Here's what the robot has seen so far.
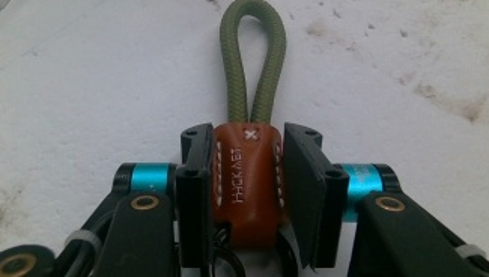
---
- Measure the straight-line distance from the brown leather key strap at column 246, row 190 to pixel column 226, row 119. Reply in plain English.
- Somewhere around 34 mm.
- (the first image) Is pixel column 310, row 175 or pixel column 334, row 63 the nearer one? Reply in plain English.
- Pixel column 310, row 175, I think.
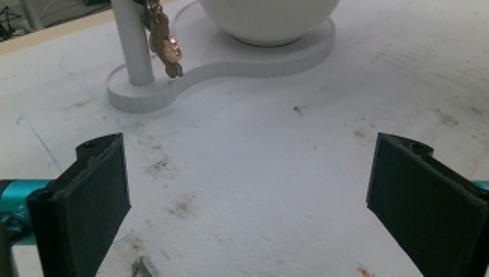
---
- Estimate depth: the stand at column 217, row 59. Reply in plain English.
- Close to 296 mm.
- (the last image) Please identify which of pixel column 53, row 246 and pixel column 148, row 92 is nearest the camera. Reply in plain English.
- Pixel column 53, row 246 is nearer the lens.
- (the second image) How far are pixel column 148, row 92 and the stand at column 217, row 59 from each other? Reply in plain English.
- They're about 74 mm apart.
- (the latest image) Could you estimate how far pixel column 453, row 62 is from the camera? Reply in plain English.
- I'd estimate 337 mm.
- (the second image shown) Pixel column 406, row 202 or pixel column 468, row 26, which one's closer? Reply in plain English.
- It's pixel column 406, row 202.
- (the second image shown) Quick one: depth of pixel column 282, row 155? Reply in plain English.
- About 232 mm.
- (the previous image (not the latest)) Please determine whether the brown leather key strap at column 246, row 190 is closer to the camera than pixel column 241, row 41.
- Yep.
